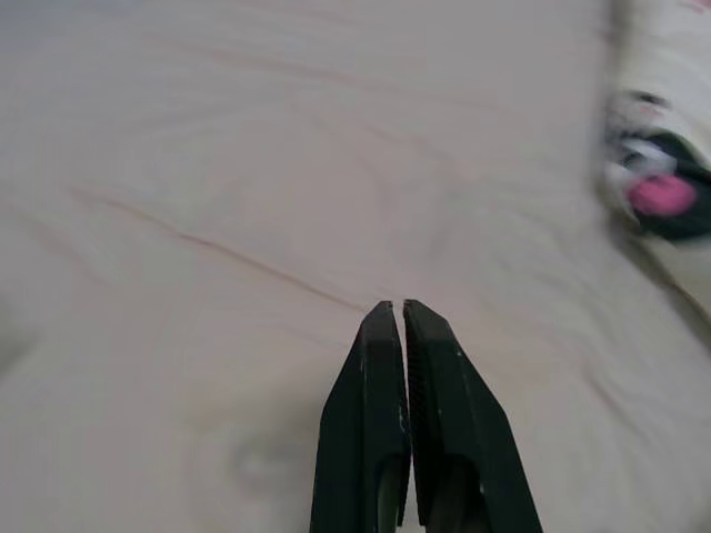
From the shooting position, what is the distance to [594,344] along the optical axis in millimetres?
339

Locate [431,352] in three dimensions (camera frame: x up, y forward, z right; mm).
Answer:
(-16, 83, 14)

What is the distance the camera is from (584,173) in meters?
0.433

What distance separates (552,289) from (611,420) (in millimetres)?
104

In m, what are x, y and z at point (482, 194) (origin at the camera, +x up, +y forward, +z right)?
(0.063, 0.419, 0.118)

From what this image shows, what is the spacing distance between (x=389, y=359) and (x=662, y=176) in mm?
372

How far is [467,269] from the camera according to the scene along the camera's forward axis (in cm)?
37.4

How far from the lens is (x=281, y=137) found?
0.454m

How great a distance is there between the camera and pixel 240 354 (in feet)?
1.083

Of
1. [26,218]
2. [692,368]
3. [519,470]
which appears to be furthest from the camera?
[26,218]

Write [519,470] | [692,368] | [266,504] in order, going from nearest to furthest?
[519,470] < [266,504] < [692,368]

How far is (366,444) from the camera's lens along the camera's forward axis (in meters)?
0.065

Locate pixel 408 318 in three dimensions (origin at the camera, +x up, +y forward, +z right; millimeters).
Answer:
(-12, 97, 11)

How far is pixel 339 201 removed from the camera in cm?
41.1

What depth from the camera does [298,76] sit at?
51.1 cm

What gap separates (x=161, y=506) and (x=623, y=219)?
1.361 ft

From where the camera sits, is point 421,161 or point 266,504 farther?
point 421,161

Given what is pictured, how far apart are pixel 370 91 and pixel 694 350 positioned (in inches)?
15.08

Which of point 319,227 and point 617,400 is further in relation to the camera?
point 319,227

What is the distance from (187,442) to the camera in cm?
29.6

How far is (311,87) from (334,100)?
0.034 meters

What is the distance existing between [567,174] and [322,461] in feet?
1.434

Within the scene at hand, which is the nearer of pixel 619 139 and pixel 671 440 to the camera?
pixel 671 440
